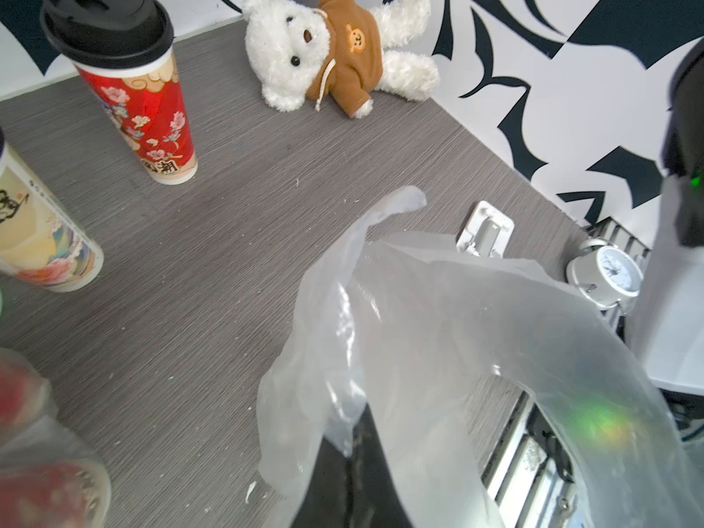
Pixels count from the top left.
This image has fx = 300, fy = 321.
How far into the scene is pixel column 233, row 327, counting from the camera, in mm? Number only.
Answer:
330
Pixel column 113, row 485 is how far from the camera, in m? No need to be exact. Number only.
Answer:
0.26
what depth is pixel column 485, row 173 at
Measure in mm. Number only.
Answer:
527
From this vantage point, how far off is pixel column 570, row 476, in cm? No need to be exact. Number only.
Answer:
36
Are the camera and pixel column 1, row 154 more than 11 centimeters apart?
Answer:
Yes.
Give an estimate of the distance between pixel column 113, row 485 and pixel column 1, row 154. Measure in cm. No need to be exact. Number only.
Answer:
26
